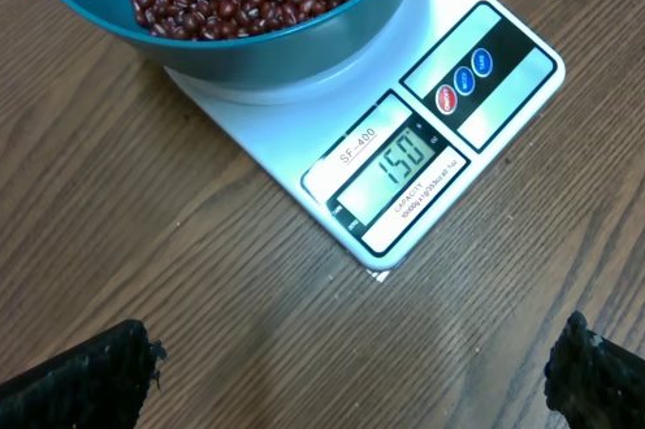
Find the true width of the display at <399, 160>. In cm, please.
2.0

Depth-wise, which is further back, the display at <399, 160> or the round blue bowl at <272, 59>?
display

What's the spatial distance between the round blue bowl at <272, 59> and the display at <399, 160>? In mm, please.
84

